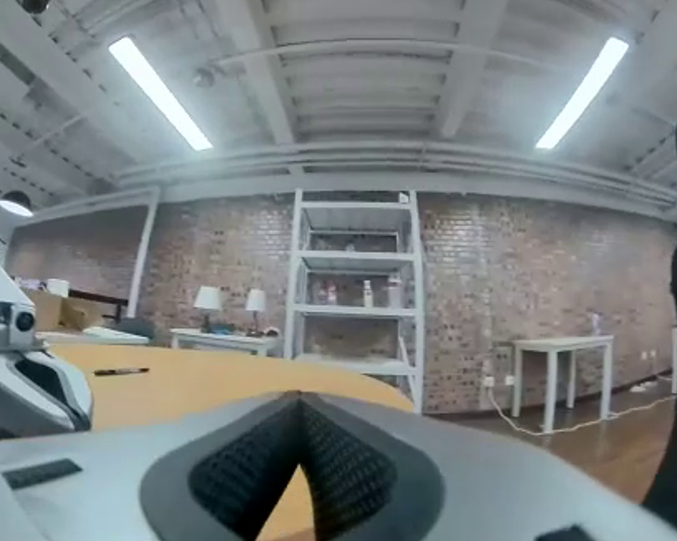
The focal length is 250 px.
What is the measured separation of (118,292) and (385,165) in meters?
3.577

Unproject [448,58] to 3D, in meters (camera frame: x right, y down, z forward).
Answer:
(0.957, -1.698, 1.615)

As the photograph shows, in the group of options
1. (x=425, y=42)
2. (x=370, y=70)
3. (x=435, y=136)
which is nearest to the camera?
(x=425, y=42)

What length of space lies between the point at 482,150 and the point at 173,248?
347.7 centimetres

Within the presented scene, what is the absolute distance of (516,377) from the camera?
203.8 cm

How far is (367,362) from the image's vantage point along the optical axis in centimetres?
188.3

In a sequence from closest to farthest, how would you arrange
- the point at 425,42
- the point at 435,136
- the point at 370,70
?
the point at 425,42 → the point at 370,70 → the point at 435,136

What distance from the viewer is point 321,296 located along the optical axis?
2224 millimetres

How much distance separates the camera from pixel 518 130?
88.34 inches

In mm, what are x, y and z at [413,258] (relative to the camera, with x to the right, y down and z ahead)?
(558, -90, 1834)

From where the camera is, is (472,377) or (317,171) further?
(317,171)

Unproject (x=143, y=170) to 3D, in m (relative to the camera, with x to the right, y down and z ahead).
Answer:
(-2.393, -1.254, 2.413)

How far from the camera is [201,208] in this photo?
266.2 cm

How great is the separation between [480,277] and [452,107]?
5.144ft

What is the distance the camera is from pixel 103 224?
2687 mm

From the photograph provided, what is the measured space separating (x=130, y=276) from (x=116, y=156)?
1.661 m

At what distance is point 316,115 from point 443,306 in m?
2.229

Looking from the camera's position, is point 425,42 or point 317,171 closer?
point 425,42

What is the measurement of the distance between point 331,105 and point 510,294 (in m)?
2.507

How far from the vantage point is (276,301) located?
93.73 inches

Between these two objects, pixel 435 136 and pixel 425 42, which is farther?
pixel 435 136

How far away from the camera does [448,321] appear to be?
2270mm

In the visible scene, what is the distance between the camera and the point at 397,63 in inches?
66.15
